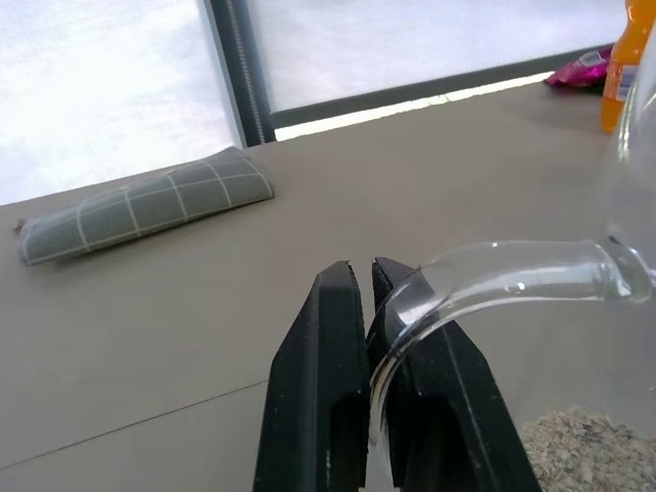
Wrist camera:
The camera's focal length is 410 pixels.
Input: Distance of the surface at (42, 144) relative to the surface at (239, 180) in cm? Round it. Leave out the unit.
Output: 41
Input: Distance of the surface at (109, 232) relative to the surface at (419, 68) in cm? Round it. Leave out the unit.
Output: 59
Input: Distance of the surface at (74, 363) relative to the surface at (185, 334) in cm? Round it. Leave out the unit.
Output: 7
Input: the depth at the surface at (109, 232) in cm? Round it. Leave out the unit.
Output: 31
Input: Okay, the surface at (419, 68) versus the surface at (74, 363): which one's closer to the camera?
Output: surface at (74, 363)
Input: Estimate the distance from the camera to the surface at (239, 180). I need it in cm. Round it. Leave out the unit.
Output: 36
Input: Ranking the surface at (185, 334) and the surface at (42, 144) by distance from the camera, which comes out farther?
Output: surface at (42, 144)
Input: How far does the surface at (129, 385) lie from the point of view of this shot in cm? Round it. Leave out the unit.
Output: 21
